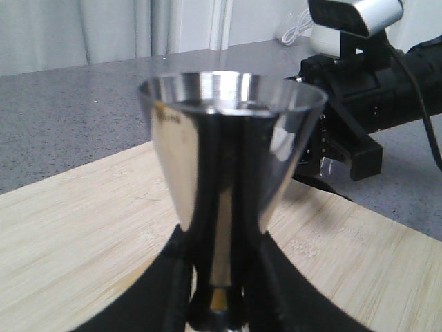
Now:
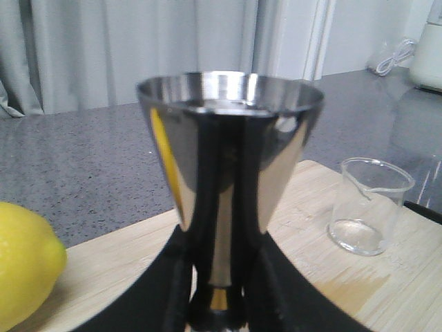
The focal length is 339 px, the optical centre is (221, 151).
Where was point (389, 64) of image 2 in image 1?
[293, 34]
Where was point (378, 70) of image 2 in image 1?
[283, 40]
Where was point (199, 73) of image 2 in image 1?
moved
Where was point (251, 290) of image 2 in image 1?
on the gripper
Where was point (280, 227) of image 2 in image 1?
[139, 200]
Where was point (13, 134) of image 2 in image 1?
out of view
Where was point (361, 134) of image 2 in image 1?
hidden
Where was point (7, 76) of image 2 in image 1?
out of view
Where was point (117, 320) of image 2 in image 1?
on the gripper
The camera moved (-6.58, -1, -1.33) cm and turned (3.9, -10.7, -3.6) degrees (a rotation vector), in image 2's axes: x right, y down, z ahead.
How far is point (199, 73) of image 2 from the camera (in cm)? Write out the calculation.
In image 1: it moved, so can't triangulate
Depth by eye ≈ 10.6 cm
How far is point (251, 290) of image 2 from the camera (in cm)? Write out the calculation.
In image 1: it moves with the camera, so can't triangulate
Depth by eye ≈ 8.7 cm
